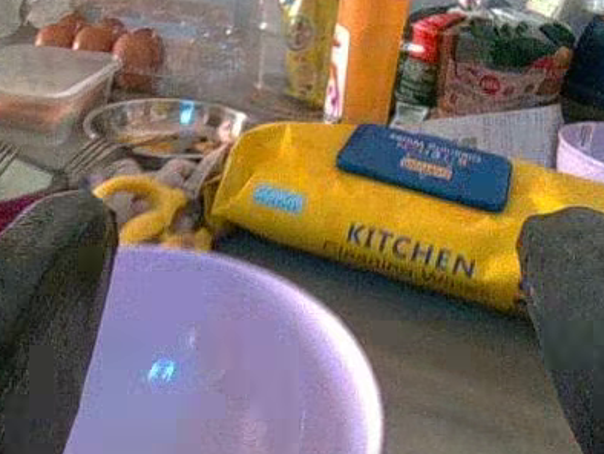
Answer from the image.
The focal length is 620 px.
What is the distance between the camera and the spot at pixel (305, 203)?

0.328 m

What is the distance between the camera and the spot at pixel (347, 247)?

0.324 m

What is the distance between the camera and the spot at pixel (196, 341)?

0.221 m

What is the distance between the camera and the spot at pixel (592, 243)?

0.085 m

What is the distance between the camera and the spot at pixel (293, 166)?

0.341 m

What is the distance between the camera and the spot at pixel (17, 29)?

0.874 m

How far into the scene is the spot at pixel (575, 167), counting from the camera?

0.406 m

